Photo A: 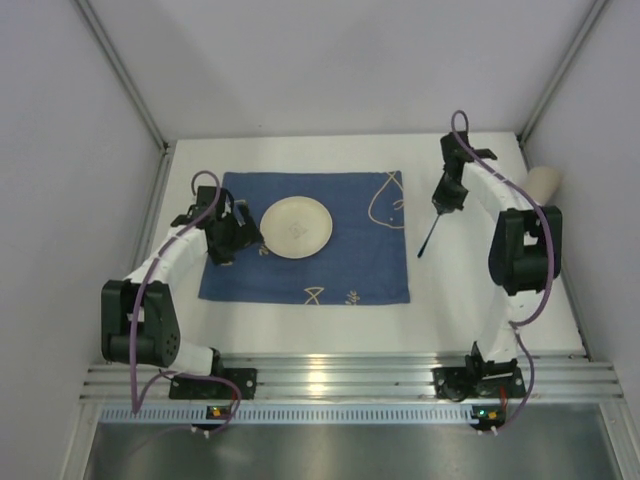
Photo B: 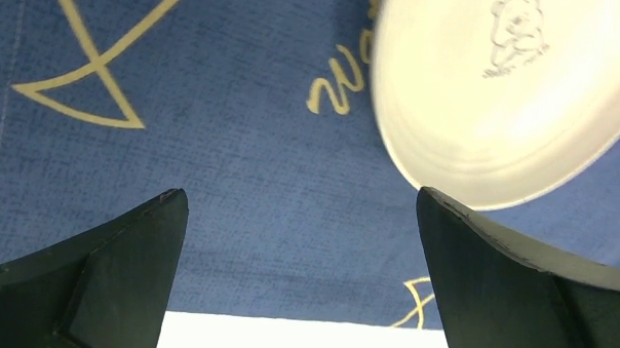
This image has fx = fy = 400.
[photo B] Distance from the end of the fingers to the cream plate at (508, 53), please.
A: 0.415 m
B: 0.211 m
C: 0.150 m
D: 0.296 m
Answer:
C
